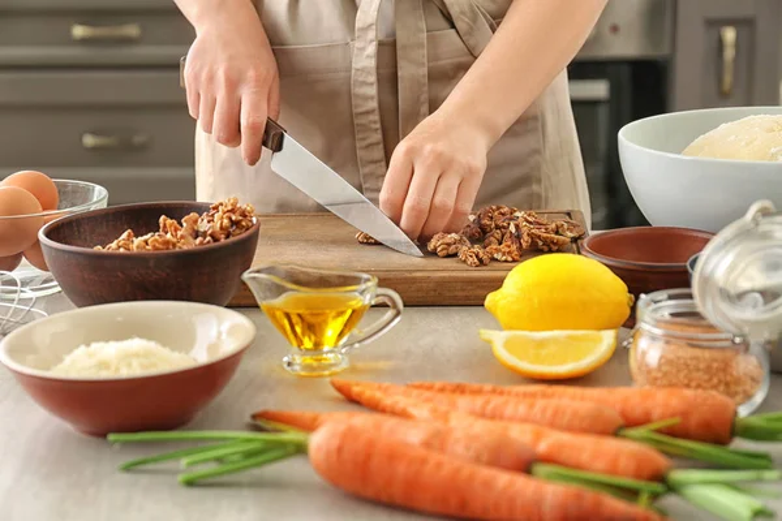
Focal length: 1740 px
Could you estimate how far the glass pitcher is from the camera? Give it in meters. Number only.

1.27

Figure out the depth difference between the chef knife at 329,188 and the closer small brown bowl at 142,267
Give it in meters. Number only.

0.25

Distance from point 226,181 to the glass pitcher at 321,313? Give it in meters. Number only.

0.55

Measure the straight-line distance from the chef knife at 329,188 to point 47,433. Give it in meters. Number only.

0.45

Give me the depth of point 226,181. Give it in meters. Number only.

1.79

